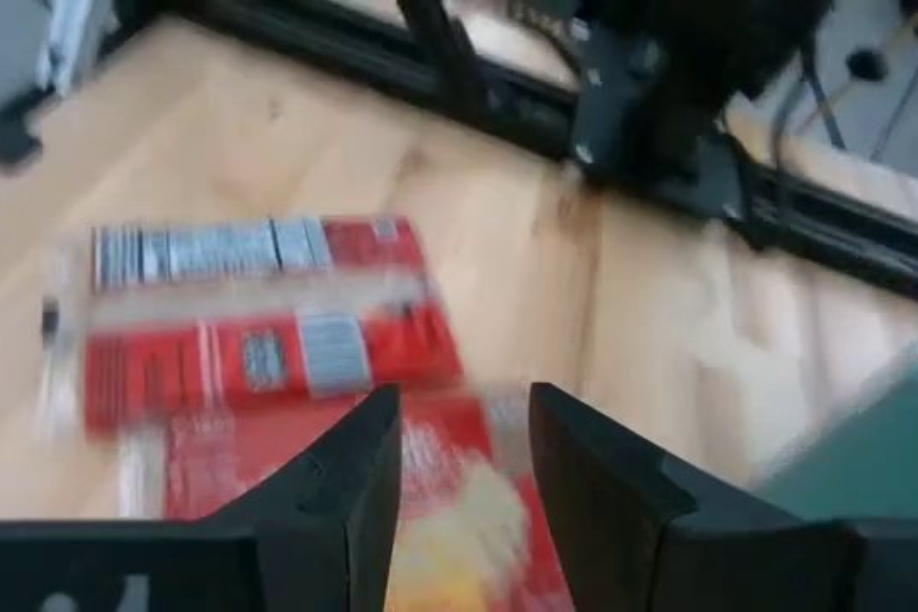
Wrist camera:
Check the length of the popcorn bag at (240, 315). I need it in inches. Return JSON. -> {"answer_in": 7.0}
